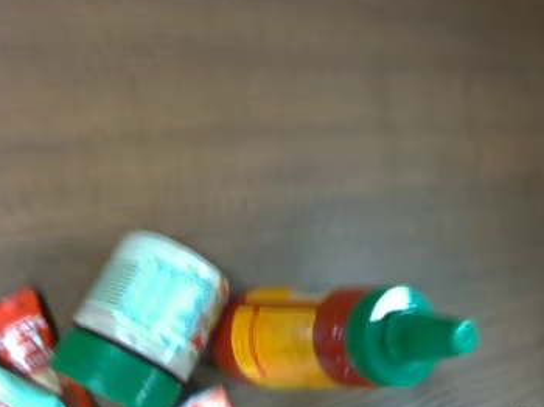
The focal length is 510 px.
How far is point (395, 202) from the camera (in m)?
0.404
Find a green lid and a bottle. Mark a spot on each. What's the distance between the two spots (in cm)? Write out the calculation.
Green lid: pixel (106, 368), depth ≈ 23.3 cm
Bottle: pixel (358, 337), depth ≈ 20.6 cm
Offset in the image plane ≈ 11.3 cm
Depth offset = 23.3 − 20.6 = 2.7 cm
Straight-line distance = √(offset in the image plane² + depth offset²) = √(11.3² + 2.7²) = 11.6 cm
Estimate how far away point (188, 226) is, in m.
0.323
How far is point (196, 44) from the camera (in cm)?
34.4
